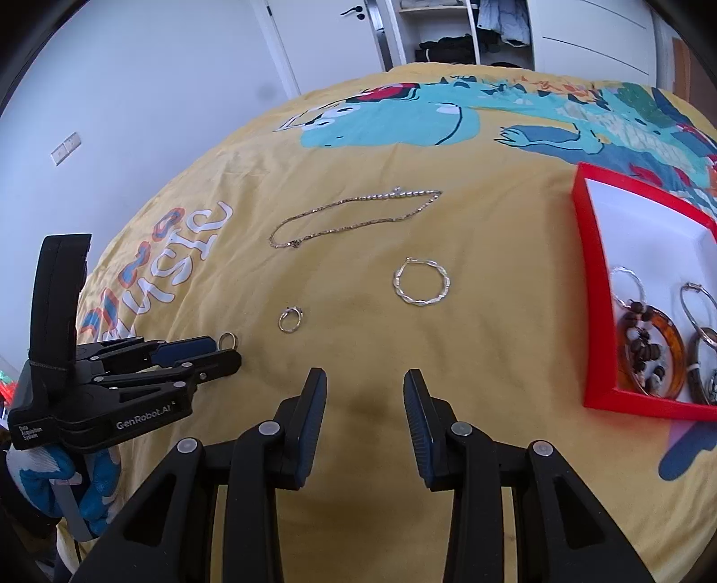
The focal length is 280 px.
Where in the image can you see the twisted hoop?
[421, 281]

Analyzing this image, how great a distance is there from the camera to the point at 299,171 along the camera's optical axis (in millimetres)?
340

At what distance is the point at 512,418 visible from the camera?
0.123m

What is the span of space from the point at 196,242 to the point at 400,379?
30.8 cm

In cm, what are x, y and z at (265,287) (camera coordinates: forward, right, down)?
(22.4, -8.5, -1.6)

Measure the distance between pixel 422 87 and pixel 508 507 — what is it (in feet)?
2.459

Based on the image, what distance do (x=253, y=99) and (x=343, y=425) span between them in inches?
90.09

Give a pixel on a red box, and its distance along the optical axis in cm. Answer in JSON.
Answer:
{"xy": [592, 287], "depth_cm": 13.9}

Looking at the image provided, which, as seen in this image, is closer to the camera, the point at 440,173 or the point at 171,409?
the point at 171,409

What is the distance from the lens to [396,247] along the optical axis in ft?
0.698

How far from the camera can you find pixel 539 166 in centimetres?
23.2

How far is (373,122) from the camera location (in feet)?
1.314

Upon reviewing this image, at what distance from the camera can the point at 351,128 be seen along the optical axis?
403 mm

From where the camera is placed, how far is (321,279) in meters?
0.213

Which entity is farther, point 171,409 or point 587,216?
point 587,216

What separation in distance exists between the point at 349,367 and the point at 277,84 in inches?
97.87

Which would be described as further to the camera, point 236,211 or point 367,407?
point 236,211

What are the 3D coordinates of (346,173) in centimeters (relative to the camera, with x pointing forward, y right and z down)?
(29.9, -2.2, -15.6)

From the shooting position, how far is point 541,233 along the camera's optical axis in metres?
0.184
